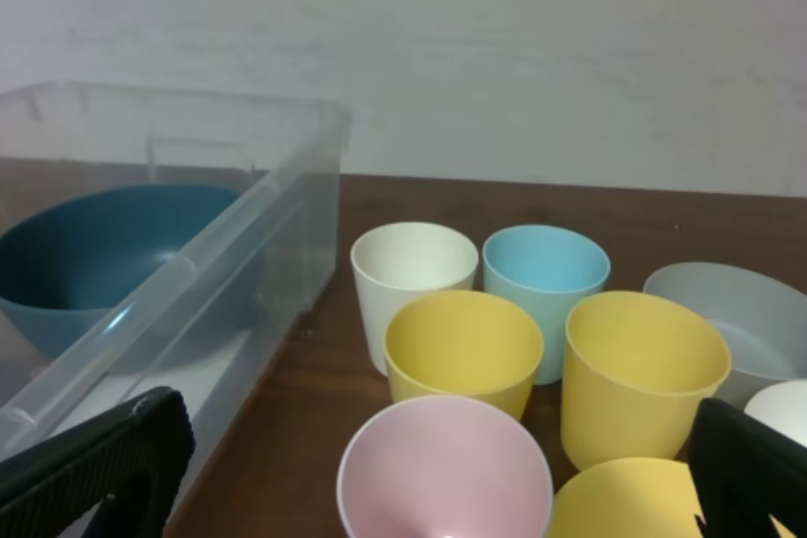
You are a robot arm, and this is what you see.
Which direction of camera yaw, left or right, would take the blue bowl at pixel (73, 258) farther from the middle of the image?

right

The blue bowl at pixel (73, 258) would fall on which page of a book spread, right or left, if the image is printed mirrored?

right

